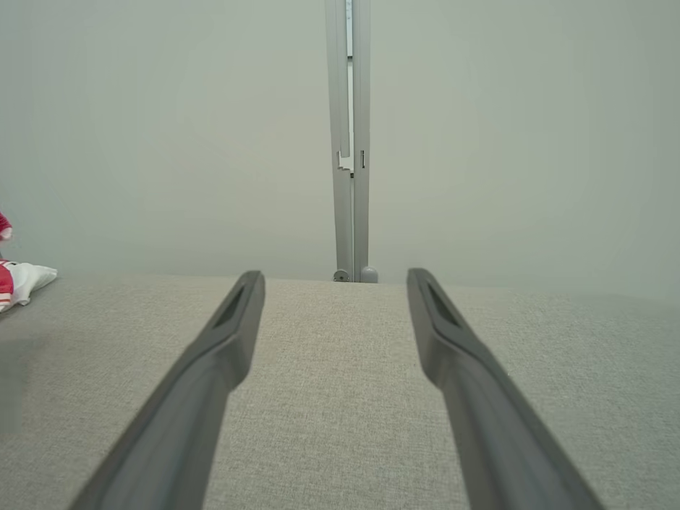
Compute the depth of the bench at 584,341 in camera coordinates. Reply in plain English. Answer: Maybe 35.4 centimetres.
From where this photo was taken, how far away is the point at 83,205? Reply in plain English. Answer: Its depth is about 77.4 centimetres.
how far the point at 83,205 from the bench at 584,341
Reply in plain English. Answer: I'd say 94.3 centimetres.
